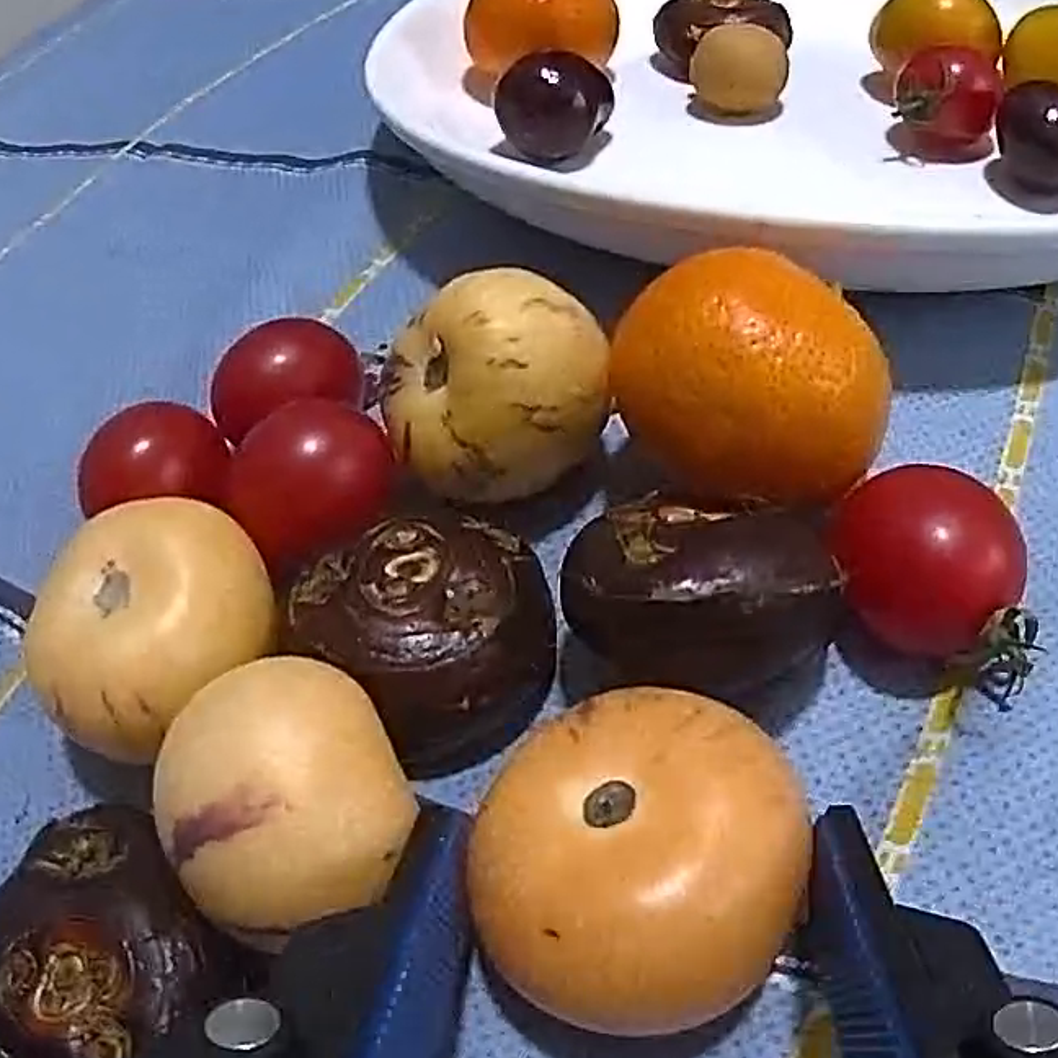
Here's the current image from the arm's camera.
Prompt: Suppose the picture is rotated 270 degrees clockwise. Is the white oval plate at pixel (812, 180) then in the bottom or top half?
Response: top

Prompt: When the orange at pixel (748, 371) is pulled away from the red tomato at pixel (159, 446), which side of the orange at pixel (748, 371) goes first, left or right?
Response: right

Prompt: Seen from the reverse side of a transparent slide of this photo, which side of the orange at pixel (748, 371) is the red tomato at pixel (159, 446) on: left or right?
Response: right

